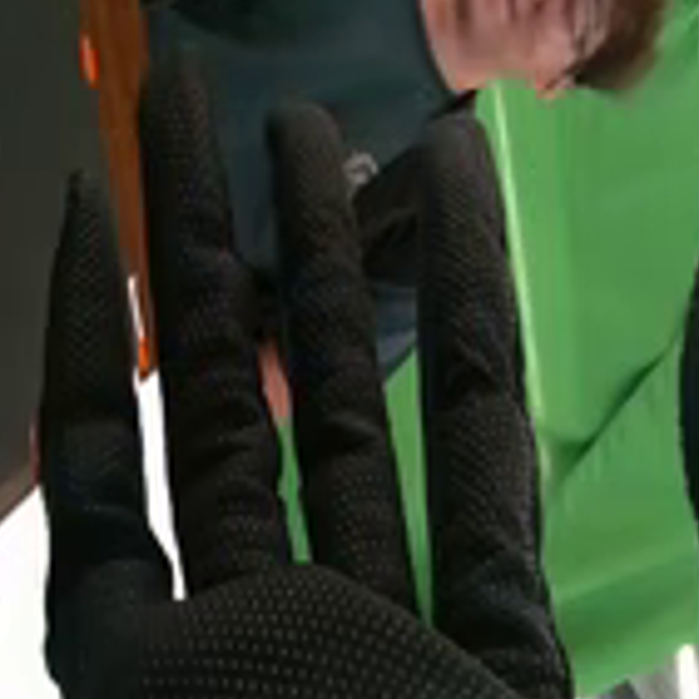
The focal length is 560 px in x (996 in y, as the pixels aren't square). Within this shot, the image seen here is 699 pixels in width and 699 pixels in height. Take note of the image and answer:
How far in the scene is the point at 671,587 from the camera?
1.42m

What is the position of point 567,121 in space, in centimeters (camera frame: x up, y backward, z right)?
(31.6, -141.4, 53.2)

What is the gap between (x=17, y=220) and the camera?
24.6 cm

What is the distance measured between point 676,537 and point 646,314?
1.020ft

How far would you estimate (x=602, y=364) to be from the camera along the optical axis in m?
1.40

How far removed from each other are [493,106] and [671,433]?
605 mm

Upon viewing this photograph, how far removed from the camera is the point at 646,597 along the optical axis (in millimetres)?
1425

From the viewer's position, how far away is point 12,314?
233 mm

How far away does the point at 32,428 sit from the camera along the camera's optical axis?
0.24 metres

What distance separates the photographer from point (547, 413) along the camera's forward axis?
1.41 metres

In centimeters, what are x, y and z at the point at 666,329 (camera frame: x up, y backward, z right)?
(2.7, -138.9, 74.8)

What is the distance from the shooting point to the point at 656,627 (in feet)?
4.69

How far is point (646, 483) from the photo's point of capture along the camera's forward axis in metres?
1.39

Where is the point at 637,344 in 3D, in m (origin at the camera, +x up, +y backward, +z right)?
(0.008, -1.395, 0.682)
